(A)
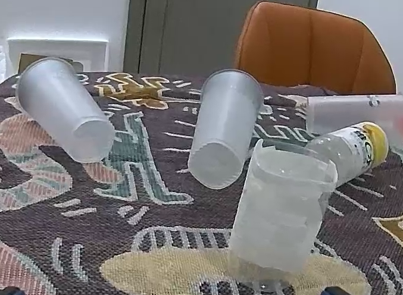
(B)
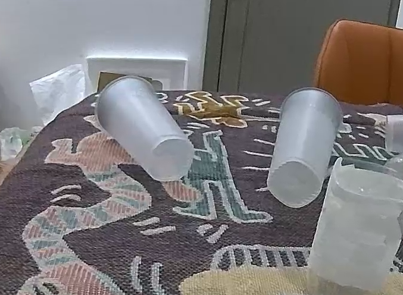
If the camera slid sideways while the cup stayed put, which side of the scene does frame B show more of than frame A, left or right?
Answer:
left
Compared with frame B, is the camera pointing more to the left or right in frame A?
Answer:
right
